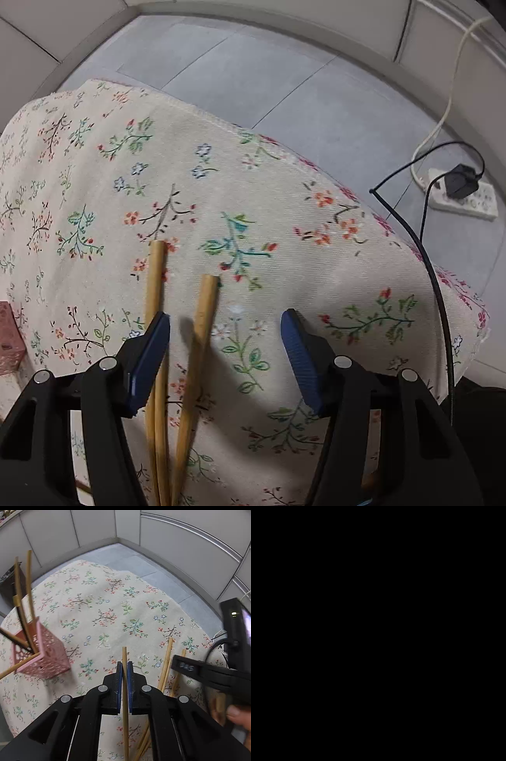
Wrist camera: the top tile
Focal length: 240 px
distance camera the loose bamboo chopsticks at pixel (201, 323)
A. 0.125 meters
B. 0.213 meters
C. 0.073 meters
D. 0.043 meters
A.
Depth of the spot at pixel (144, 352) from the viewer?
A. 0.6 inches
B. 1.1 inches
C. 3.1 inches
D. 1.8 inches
C.
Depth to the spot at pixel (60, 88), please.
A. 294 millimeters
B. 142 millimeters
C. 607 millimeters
C.
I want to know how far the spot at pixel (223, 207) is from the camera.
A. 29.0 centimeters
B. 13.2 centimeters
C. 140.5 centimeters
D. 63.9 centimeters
B.
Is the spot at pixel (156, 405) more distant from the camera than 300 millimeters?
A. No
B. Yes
A.
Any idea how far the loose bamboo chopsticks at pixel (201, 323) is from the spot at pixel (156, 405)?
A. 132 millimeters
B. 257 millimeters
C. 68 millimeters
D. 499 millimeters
C.
